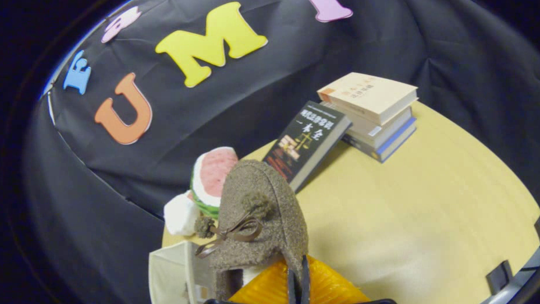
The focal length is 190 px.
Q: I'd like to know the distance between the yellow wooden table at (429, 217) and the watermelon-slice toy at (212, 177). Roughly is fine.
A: around 53cm
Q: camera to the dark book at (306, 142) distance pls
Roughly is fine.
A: around 46cm
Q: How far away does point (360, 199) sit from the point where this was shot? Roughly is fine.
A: around 36cm
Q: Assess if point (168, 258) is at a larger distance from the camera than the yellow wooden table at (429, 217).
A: yes
